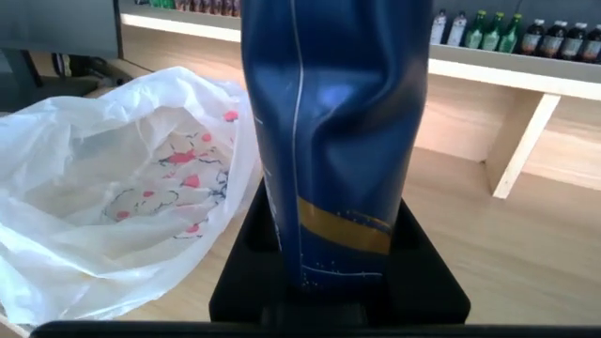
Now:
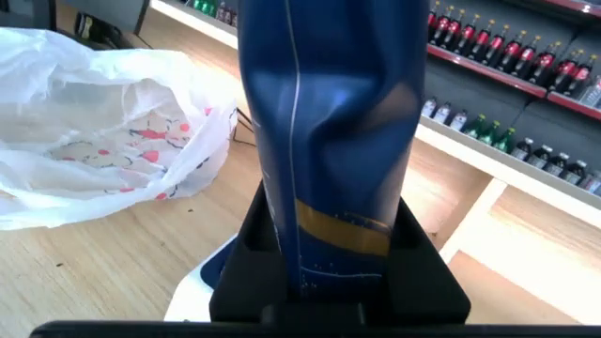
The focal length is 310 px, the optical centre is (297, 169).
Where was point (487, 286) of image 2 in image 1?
[555, 199]
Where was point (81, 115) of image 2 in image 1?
[111, 165]
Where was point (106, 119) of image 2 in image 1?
[134, 159]
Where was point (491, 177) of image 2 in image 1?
[541, 94]
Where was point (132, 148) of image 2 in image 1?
[171, 180]
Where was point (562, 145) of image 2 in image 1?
[576, 13]
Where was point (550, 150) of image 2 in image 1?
[565, 24]
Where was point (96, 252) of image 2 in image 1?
[194, 297]
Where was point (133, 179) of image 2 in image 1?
[191, 214]
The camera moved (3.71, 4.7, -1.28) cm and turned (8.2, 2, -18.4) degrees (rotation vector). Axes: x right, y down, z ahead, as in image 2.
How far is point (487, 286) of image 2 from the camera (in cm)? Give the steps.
Same point in image 1: (555, 199)
Lens distortion: small
Without the rotation = (555, 199) rotated by (-8.2, -2, 18.4) degrees = (518, 323)
Shift in y = 323 - 286 = 37 px
Pixels from centre = 323 - 169 = 154 px
Depth = (focal length * move down - pixels from centre * move ahead) / shift = (310 * 4.7 - 154 * (-1.28)) / 37 = (1457 - (-197.12)) / 37 = 1654.12 / 37 = 44.7 cm
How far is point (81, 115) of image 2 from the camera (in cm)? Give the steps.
Same point in image 1: (111, 165)
Lens distortion: small
Without the rotation = (111, 165) rotated by (-8.2, -2, 18.4) degrees = (101, 148)
Shift in y = 148 - 115 = 33 px
Pixels from centre = 148 - 169 = -21 px
Depth = (focal length * move down - pixels from centre * move ahead) / shift = (310 * 4.7 - (-21) * (-1.28)) / 33 = (1457 - 26.88) / 33 = 1430.12 / 33 = 43.3 cm
